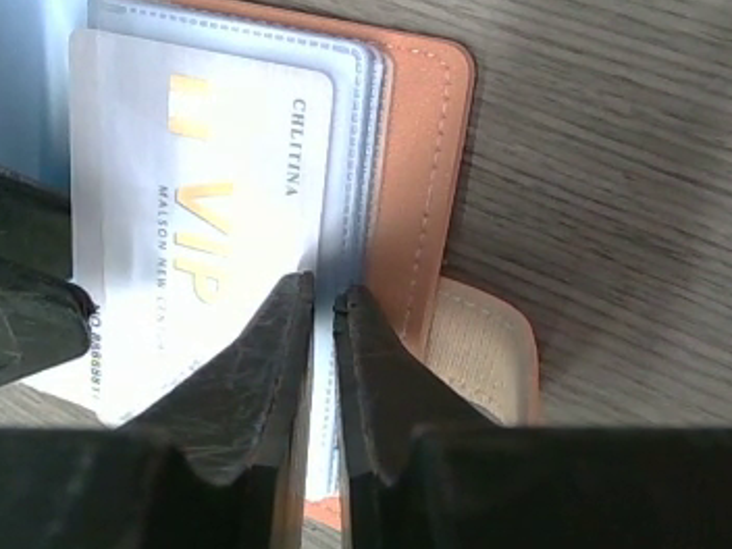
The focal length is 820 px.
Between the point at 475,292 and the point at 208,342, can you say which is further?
the point at 208,342

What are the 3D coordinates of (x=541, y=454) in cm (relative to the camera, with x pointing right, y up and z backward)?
(0.7, -0.7, -3.5)

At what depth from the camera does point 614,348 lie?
137 mm

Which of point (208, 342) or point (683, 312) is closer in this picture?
point (683, 312)

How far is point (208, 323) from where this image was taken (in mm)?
163

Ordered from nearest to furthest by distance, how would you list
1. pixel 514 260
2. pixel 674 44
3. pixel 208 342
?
pixel 674 44
pixel 514 260
pixel 208 342

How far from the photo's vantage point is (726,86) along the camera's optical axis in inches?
4.53

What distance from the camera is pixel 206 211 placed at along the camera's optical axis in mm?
153

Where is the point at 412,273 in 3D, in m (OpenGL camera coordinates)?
(0.008, 0.000, -0.143)

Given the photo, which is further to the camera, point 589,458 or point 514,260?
point 514,260

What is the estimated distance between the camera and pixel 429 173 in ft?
0.45

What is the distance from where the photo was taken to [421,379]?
9.8cm

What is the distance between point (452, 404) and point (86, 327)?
0.08m

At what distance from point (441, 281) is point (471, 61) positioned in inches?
1.52

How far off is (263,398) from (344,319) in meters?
0.04

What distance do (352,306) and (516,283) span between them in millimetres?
29

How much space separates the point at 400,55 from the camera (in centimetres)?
13.2

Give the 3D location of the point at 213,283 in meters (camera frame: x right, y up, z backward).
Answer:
(-0.030, -0.002, -0.159)

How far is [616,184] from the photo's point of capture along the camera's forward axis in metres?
0.13

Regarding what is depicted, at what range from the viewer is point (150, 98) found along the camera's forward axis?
0.15m

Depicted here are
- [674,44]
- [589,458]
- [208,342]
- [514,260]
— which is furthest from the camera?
[208,342]

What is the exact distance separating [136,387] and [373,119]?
0.273ft

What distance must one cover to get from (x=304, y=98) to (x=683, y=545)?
0.375 ft
